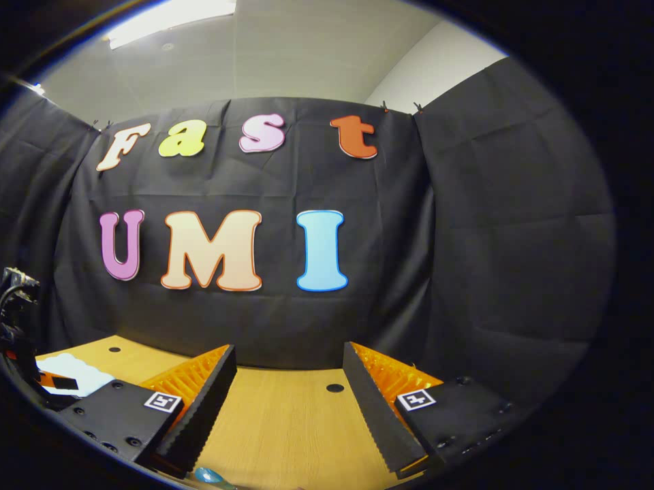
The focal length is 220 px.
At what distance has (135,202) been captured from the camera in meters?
0.616

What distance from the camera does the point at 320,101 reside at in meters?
0.898

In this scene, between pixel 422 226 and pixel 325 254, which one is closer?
pixel 325 254

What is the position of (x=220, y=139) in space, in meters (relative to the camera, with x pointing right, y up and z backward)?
(-0.445, 0.540, -0.769)

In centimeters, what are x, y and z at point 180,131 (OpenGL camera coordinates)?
(-66.5, 64.2, -73.2)

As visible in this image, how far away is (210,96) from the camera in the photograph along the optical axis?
1.759m

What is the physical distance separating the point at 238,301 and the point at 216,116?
96.6 cm

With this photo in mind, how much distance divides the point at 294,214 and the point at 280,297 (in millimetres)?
337

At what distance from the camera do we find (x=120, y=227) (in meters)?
0.578

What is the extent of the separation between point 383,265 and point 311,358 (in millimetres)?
476

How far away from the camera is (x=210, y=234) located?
687mm

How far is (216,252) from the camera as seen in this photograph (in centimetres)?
68.0

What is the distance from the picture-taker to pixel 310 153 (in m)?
0.832

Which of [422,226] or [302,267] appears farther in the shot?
[422,226]

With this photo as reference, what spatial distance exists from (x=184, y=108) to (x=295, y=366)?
149.9 cm

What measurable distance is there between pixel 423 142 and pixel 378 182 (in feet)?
1.328

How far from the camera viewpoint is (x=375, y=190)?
843 mm

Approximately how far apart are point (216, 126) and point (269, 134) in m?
0.267

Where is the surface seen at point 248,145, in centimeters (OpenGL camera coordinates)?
(-30.9, 47.9, -78.6)

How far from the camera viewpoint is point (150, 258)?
606 millimetres

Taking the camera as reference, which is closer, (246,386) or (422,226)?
(246,386)
